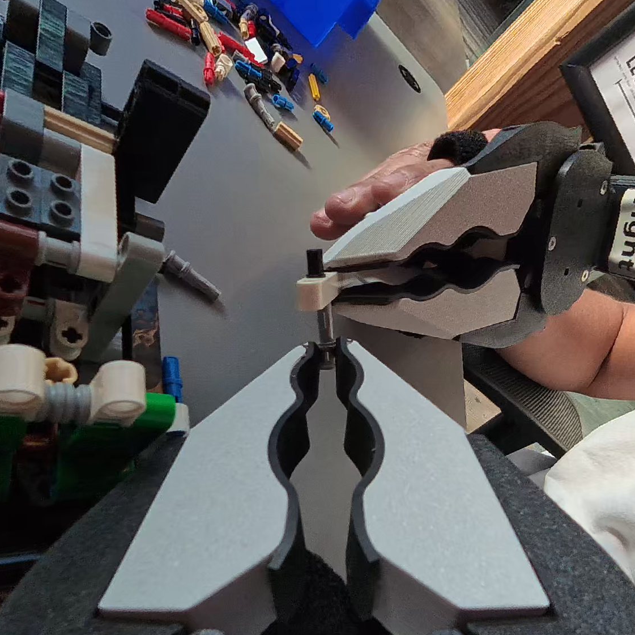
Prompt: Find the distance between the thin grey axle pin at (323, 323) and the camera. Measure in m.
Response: 0.142

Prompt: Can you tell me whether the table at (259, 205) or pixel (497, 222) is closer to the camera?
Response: pixel (497, 222)

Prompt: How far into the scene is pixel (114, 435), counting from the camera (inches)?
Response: 3.5

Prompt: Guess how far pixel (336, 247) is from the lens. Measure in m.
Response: 0.157

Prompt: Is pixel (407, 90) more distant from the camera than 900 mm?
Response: no

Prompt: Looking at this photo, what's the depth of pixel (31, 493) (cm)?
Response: 9.3

